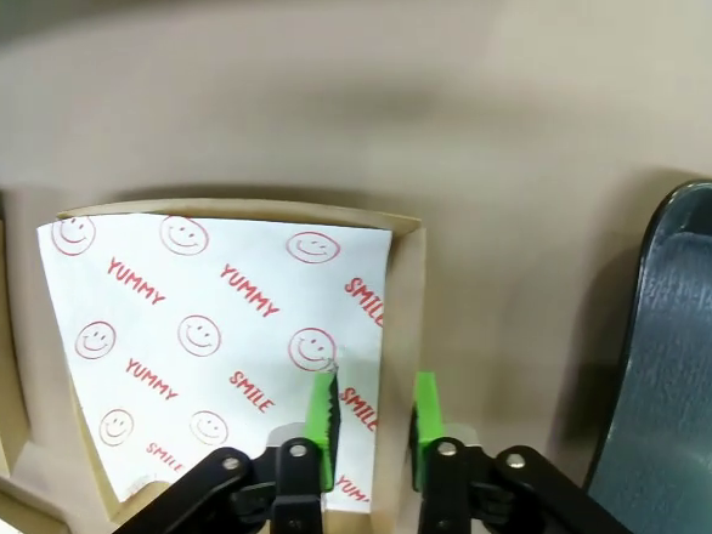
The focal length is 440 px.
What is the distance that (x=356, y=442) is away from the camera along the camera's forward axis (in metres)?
0.171

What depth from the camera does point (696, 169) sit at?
0.140m

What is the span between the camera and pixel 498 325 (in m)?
0.159

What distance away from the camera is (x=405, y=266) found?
0.153 meters

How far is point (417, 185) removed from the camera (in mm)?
154

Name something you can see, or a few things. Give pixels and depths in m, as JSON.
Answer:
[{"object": "printed paper", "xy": [207, 330], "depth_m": 0.162}]

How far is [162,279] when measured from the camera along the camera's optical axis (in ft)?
0.496

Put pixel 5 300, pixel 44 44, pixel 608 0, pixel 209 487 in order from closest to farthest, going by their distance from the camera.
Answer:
pixel 209 487 → pixel 608 0 → pixel 44 44 → pixel 5 300

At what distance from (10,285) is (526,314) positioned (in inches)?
9.64

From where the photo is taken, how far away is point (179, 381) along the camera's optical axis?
0.169 meters

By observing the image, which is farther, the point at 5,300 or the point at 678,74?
the point at 5,300

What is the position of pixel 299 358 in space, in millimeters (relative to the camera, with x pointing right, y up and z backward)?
(-22, -35, -167)

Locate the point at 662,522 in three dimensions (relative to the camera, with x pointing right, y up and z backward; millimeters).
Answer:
(158, -131, -159)

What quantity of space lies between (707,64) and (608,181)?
0.266ft

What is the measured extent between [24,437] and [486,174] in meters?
0.276

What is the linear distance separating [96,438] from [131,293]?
0.224 ft

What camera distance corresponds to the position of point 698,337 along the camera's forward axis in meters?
0.145

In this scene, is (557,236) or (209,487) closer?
(209,487)
